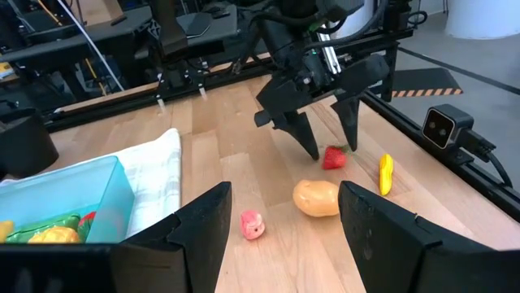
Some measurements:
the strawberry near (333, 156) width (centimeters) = 3.0
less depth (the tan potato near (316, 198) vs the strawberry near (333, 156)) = tan potato
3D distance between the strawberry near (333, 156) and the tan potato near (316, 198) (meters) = 0.088
